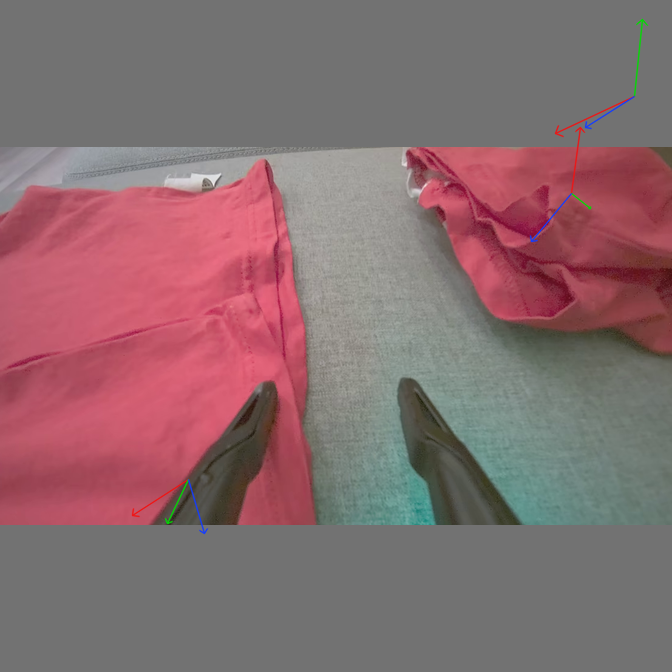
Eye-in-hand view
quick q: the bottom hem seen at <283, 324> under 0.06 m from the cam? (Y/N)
N
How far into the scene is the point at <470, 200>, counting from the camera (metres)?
0.141
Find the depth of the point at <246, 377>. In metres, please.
0.113
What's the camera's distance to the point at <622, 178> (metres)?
0.160
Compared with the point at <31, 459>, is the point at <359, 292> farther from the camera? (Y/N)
Y
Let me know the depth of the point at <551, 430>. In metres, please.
0.109
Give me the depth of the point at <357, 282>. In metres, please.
0.158
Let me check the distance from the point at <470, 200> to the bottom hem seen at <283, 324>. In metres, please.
0.101
